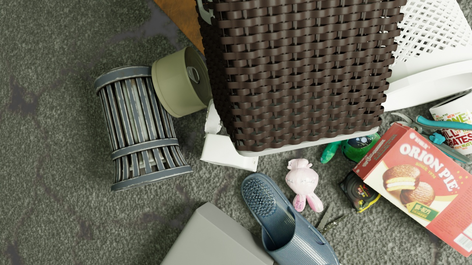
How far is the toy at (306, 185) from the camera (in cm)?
66.7
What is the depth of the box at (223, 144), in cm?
67.7
